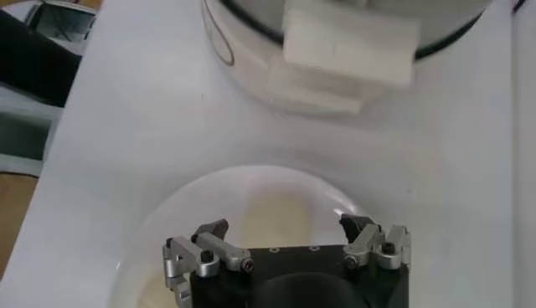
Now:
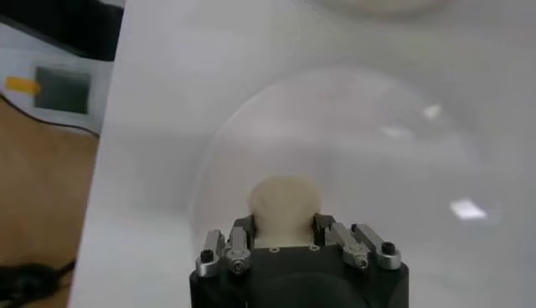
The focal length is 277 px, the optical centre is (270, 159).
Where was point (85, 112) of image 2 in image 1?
[39, 158]
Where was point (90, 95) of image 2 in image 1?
[47, 141]
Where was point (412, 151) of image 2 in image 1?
[334, 235]
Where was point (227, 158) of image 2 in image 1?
[155, 238]
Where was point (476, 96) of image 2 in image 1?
[394, 184]
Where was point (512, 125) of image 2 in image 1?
[425, 211]
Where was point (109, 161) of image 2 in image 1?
[32, 238]
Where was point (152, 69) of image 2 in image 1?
[90, 147]
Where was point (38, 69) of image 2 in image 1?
out of view
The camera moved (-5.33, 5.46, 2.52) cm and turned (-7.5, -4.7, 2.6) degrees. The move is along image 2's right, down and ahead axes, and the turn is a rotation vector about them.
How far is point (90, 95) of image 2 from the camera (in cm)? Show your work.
Match in image 1: (47, 141)
Lens distortion: small
With the camera's turn undone = (47, 141) rotated by (7.5, 4.7, -2.6) degrees = (78, 116)
Parallax in y = 116 - 95 = 21 px
Pixels from centre = 116 - 159 = -43 px
Depth = (focal length * move down - pixels from centre * move ahead) / parallax = (277 * 5.46 - (-43) * 2.52) / 21 = (1512.42 - (-108.36)) / 21 = 1620.78 / 21 = 77.2 cm
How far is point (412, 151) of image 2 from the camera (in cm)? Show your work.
Match in image 1: (334, 235)
Lens distortion: small
With the camera's turn undone = (334, 235) rotated by (7.5, 4.7, -2.6) degrees = (359, 195)
Parallax in x = 359 - 412 = -53 px
Pixels from centre = 359 - 270 = 89 px
Depth = (focal length * move right - pixels from centre * move ahead) / parallax = (277 * (-5.33) - 89 * 2.52) / (-53) = (-1476.41 - 224.28) / (-53) = -1700.69 / (-53) = 32.1 cm
